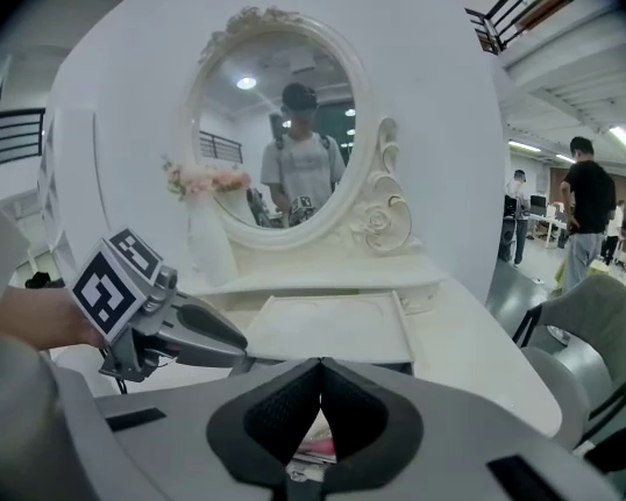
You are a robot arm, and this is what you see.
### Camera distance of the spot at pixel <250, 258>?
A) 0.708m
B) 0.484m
B

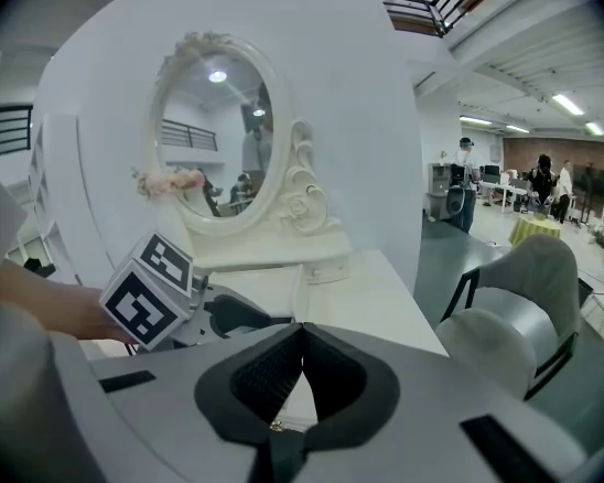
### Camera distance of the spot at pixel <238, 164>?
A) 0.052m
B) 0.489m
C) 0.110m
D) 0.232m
B

